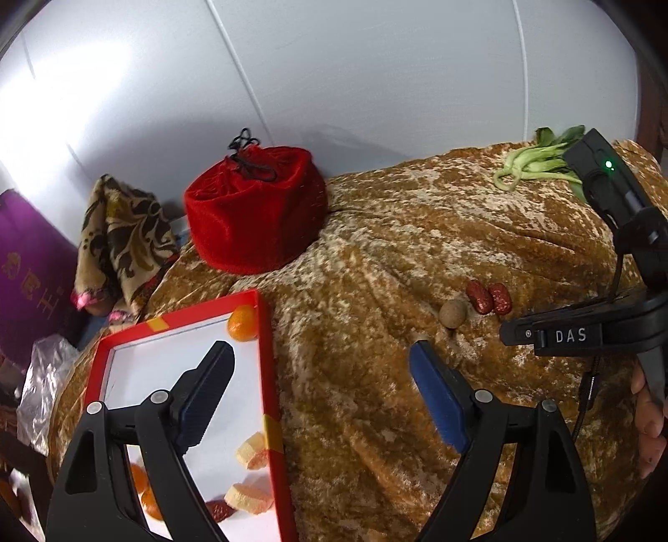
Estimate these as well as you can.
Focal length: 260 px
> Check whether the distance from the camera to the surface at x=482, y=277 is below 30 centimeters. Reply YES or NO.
YES
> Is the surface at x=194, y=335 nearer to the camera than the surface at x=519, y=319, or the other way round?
surface at x=519, y=319
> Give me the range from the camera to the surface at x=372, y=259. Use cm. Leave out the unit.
22.7
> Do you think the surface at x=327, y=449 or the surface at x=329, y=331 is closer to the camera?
surface at x=327, y=449
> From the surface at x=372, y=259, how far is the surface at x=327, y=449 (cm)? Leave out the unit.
16.2
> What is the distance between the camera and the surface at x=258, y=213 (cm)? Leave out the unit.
23.4
